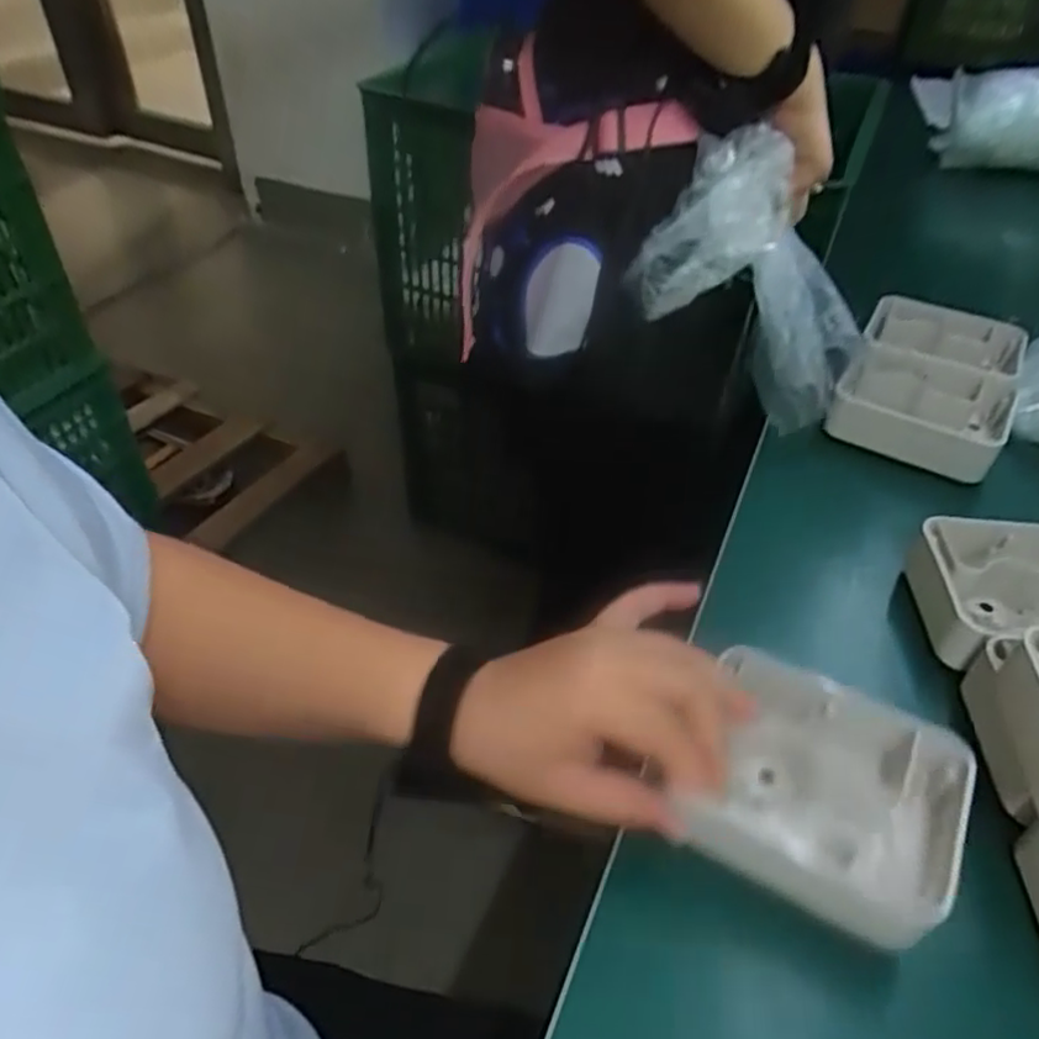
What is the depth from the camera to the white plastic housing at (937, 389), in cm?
64.8
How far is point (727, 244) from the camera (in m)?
0.533
